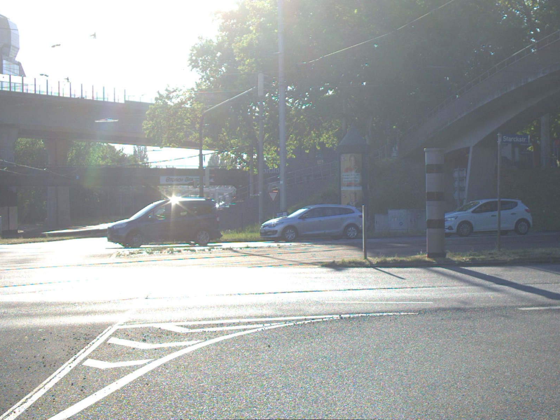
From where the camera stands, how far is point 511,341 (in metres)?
12.9

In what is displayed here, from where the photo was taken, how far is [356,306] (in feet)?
55.6

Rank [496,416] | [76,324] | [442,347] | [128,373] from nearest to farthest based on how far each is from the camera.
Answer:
[496,416], [128,373], [442,347], [76,324]

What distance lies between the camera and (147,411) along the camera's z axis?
8.75 meters

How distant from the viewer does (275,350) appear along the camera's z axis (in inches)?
479

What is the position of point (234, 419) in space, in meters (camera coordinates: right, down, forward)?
(-0.32, 1.45, 8.39)

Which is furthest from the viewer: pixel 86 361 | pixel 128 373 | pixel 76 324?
pixel 76 324

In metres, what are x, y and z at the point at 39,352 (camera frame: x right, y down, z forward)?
(-2.40, 1.42, 11.98)

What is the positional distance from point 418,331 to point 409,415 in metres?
5.37

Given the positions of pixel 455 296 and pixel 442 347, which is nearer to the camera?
pixel 442 347

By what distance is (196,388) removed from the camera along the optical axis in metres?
9.74

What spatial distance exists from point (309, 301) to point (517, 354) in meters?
6.04

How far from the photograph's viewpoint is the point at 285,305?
17.0m

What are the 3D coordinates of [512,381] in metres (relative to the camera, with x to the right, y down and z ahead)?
(1.98, 1.45, 10.18)

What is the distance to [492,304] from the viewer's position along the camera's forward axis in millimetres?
17224

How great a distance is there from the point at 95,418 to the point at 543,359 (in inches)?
193

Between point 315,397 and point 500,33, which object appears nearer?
point 315,397

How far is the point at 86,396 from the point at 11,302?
8.75 metres

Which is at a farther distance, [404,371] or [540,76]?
[540,76]

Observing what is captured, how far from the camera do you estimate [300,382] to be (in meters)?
10.0

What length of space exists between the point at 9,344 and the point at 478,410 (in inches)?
236

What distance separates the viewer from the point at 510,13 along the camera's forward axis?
6777cm

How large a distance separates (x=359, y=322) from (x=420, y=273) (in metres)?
9.24
